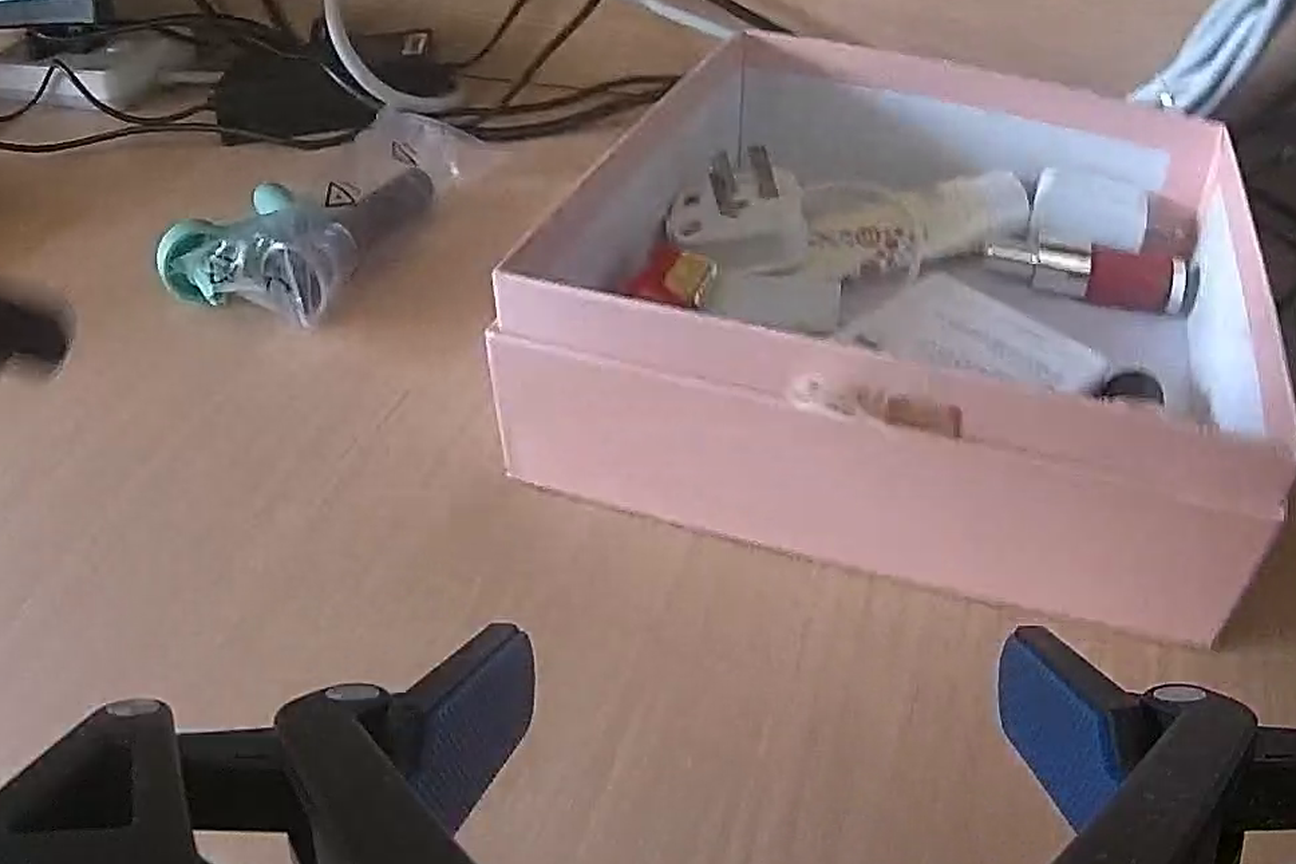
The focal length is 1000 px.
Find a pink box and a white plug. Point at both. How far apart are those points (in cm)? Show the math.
Pink box: pixel (1123, 516), depth ~ 21.9 cm
White plug: pixel (745, 225), depth ~ 33.3 cm
Gap in the image plane ~ 12.4 cm
Depth gap = 33.3 - 21.9 = 11.4 cm
Straight-line distance = sqrt(gap in the image plane**2 + depth gap**2) = sqrt(12.4**2 + 11.4**2) = 16.8 cm
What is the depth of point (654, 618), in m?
0.24
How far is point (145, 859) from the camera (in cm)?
5.6
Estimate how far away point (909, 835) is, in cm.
20.1
